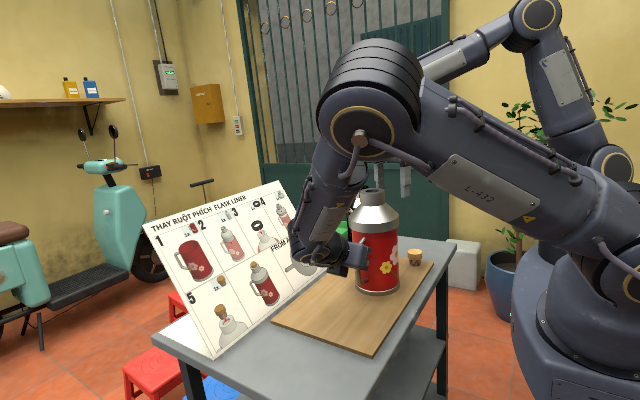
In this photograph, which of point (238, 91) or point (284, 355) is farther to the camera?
point (238, 91)

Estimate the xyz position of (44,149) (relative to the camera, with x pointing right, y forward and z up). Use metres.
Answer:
(-2.053, 2.469, 0.376)

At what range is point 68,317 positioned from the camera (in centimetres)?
227.6

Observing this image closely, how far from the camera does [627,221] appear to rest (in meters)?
0.322

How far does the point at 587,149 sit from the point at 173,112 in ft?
11.173

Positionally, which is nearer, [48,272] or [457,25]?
[457,25]

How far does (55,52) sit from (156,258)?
1721mm

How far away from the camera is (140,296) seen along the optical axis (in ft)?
8.102

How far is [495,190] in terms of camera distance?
314 mm

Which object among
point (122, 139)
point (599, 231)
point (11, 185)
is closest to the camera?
point (599, 231)

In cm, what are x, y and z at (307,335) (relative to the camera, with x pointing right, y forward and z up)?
(-2.6, 68.8, -28.1)

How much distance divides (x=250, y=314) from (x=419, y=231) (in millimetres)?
1906

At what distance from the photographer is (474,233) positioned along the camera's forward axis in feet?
7.475

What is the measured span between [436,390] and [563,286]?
3.149ft

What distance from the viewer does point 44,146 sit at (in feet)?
8.098

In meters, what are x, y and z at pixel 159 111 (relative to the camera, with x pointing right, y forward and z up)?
(-1.544, 3.188, 0.852)

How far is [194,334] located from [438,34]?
191.70 inches

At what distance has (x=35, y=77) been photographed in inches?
94.50

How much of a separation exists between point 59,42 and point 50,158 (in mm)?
880

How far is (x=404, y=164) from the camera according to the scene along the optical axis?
0.740 metres

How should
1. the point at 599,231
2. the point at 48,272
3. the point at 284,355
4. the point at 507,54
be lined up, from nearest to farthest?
the point at 599,231 < the point at 284,355 < the point at 507,54 < the point at 48,272

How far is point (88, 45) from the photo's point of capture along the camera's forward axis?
2664 millimetres

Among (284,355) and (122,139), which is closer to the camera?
(284,355)
